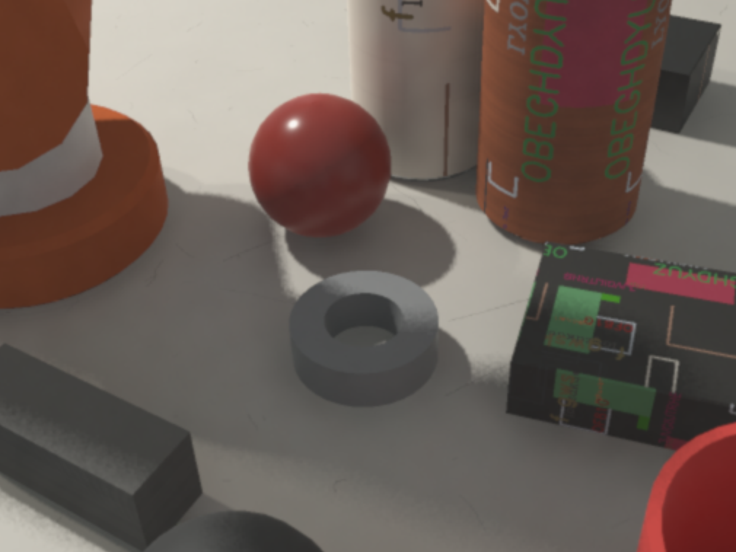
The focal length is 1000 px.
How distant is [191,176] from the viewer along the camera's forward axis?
1.706 ft

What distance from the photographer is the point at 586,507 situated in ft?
1.174

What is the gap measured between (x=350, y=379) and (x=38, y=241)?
0.151m

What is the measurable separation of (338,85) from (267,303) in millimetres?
192

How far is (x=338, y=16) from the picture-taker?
65.5 centimetres

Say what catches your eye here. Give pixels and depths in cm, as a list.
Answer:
- can (420, 41): 45.5 cm
- ball (319, 165): 43.2 cm
- box (636, 347): 37.6 cm

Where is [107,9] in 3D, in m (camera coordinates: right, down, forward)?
(-0.179, -0.183, 0.676)

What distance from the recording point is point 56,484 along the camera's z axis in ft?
1.159

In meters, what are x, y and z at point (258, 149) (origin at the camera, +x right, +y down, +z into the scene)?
(-0.049, -0.057, 0.445)

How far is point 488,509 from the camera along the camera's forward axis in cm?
35.8

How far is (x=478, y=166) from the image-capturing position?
1.554 feet

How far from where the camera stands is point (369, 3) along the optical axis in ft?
1.487

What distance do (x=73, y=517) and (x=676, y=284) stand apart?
24.6 cm

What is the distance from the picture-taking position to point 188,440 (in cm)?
34.5
